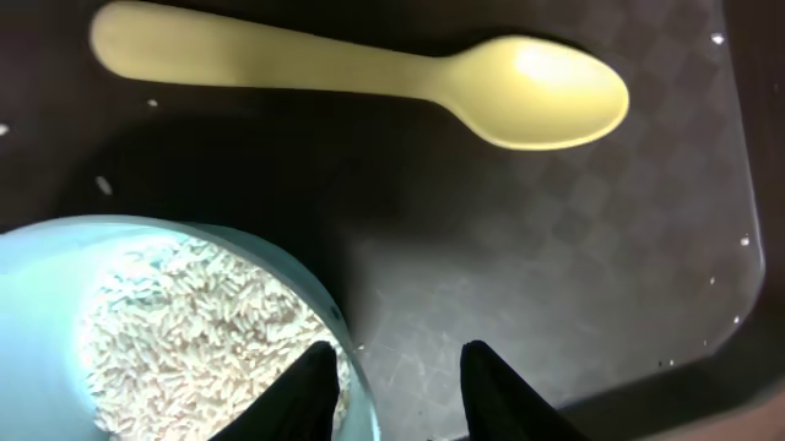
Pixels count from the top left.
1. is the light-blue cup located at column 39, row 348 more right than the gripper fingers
No.
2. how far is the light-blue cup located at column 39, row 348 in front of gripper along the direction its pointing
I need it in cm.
1.6 cm.
